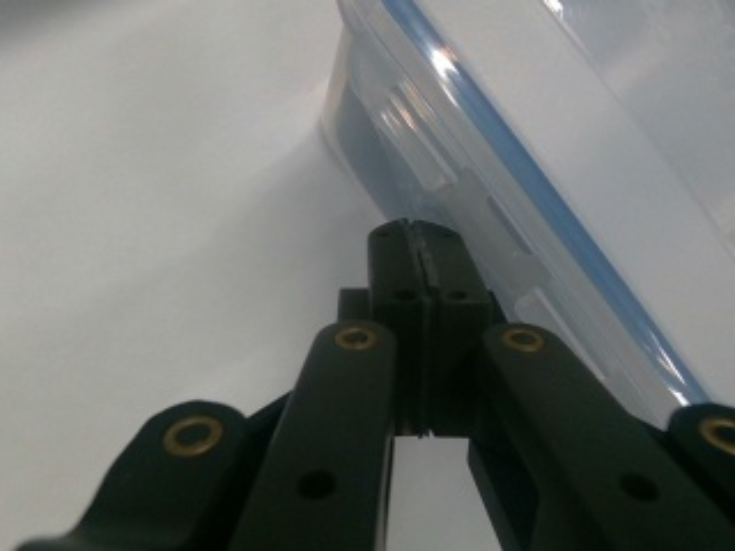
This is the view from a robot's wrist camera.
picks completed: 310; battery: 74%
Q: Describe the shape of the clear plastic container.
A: It looks like a rectangular box with a rounded corner.
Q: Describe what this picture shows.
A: A closed black gripper is next to a clear plastic container with a blue strip along its rim, on a plain white surface.
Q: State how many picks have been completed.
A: 310 picks
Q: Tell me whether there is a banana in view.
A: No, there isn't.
Q: How far is point [219, 125] to the box near [625, 148]? Report lengths in inches. A rough figure will do. Use a full sentence.
A: The distance from point [219, 125] to the box near [625, 148] is 5 in.
Q: farther from camera: the box near [625, 148] than point [302, 428]? Reply YES or NO.
A: YES
